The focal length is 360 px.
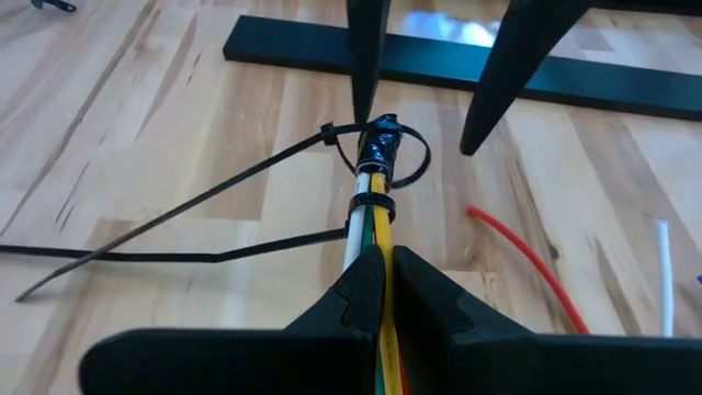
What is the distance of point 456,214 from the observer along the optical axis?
212 mm

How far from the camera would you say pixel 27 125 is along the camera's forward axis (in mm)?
223

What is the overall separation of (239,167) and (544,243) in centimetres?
18.8

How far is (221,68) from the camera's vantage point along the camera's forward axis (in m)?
0.268

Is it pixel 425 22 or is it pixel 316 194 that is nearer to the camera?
pixel 316 194

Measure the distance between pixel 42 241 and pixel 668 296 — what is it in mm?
335

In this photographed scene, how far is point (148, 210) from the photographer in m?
0.197

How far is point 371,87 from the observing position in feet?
0.405

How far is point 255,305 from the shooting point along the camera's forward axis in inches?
6.82

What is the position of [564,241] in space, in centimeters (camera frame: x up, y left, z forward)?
(-2.4, -12.4, 20.7)

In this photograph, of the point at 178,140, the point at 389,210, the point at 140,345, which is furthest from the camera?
the point at 178,140

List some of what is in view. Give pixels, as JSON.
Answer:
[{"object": "tightened zip tie", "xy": [373, 201]}]

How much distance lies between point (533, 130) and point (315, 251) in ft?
0.602

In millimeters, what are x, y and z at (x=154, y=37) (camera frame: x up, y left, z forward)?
(131, 161, 282)

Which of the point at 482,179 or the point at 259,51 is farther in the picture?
the point at 259,51

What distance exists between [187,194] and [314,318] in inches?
6.76

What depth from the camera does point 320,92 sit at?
26.3 centimetres

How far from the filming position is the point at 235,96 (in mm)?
253
